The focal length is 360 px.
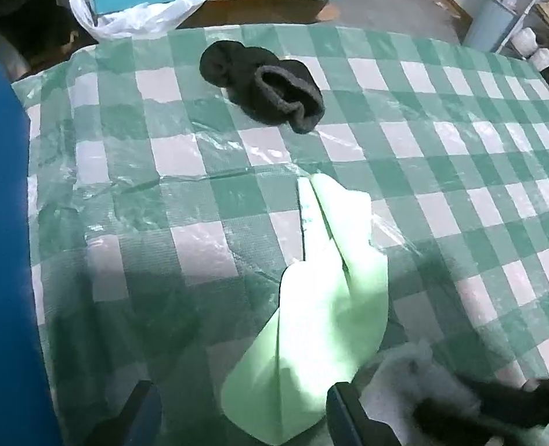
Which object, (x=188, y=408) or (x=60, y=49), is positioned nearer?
(x=188, y=408)

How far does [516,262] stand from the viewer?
251mm

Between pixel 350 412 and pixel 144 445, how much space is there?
6.1 cm

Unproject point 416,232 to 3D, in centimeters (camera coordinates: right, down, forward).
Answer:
(10.1, 0.3, 24.0)

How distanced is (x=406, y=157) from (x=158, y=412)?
25.1 cm

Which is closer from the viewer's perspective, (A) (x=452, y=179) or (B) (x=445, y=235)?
(B) (x=445, y=235)

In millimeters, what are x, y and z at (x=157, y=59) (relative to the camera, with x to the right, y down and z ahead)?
(-85, -130, 244)

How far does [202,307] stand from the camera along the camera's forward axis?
0.175 meters

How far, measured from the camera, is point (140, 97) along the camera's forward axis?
0.226 metres

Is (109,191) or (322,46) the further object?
(322,46)

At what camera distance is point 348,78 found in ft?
0.941

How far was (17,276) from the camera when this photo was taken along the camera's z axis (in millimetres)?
144

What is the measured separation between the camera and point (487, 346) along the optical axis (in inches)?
8.08

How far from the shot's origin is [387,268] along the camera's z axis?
8.67 inches

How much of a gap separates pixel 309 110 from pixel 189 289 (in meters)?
0.145

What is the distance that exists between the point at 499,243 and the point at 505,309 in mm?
58

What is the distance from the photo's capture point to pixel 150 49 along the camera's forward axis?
0.244 metres

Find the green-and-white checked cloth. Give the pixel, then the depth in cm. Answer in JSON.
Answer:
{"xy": [447, 148], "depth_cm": 28.7}
